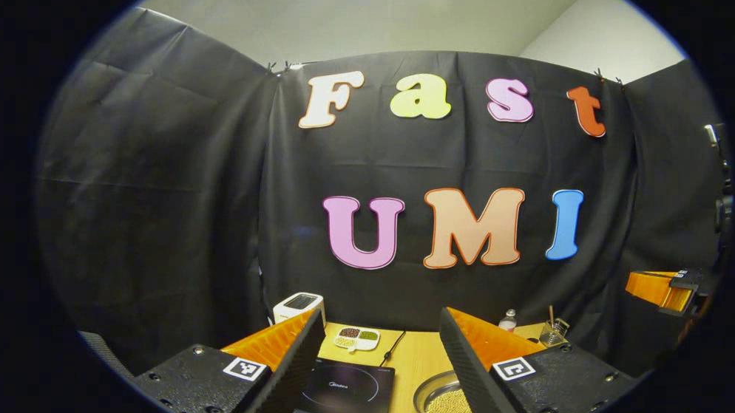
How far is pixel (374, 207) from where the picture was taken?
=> Roughly 0.820 m
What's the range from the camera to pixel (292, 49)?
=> Roughly 1.087 m
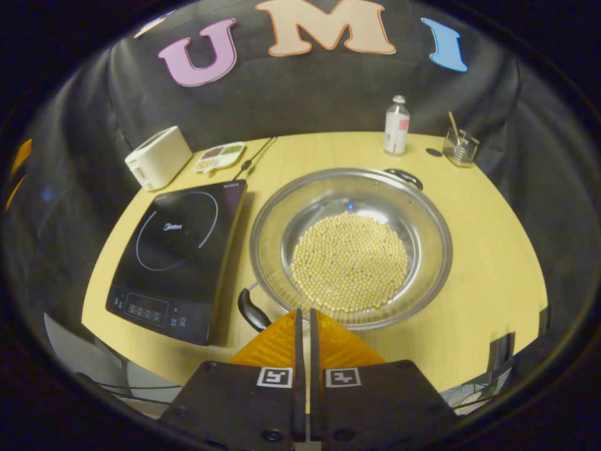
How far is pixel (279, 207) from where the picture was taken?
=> Roughly 0.315 m
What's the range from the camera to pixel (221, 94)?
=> Roughly 0.472 m
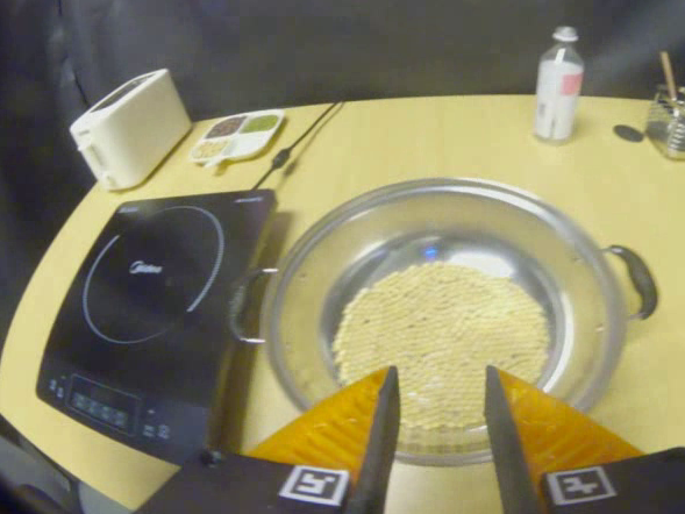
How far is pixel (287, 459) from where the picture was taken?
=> Roughly 0.090 m
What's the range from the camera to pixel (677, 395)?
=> Roughly 0.208 m
